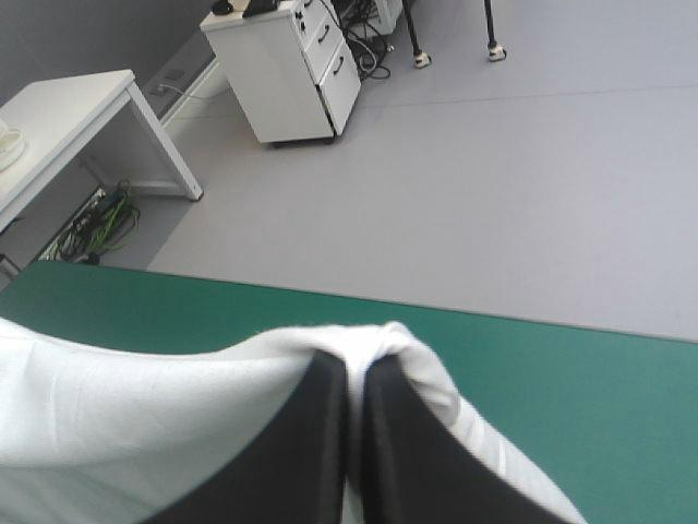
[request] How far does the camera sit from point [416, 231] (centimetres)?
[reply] 176.9 cm.
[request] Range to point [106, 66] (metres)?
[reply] 2.721 m.
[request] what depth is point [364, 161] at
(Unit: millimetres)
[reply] 2143 mm.
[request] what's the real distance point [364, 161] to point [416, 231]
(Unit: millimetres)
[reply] 496 mm.
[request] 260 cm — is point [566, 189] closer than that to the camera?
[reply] Yes.
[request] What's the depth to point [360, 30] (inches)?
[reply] 101.7 in.
